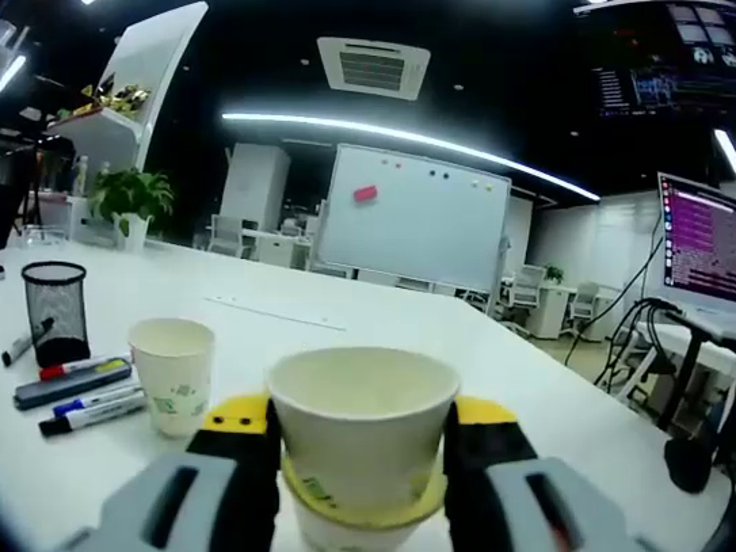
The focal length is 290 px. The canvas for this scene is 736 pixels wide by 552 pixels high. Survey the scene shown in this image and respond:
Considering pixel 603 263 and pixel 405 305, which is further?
pixel 603 263

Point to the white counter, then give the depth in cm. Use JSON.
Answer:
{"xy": [529, 408], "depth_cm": 30.6}

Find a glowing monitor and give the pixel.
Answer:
(729,252)

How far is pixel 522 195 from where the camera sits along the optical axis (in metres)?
5.13

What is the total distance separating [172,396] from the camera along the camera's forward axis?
0.15m

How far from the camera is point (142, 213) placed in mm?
766

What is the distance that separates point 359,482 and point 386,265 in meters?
1.27

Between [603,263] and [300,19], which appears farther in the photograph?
[603,263]

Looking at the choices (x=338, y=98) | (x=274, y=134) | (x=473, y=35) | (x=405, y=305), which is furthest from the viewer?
(x=274, y=134)

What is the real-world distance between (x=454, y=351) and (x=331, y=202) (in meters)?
1.00

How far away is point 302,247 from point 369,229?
2.33m

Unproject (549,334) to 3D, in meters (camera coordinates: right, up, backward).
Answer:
(2.520, -0.844, -3.350)

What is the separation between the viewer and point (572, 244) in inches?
169.25

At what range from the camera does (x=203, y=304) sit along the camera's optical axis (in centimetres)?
48.7

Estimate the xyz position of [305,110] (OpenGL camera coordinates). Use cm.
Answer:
(-87.4, 230.9, -346.0)

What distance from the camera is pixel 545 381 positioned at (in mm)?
393

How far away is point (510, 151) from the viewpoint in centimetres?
349.9

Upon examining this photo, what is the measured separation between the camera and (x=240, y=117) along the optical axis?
3.64 m

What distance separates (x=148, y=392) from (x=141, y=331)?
0.05 metres

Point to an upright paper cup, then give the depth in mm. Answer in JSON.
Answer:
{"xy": [361, 422], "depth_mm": 66}
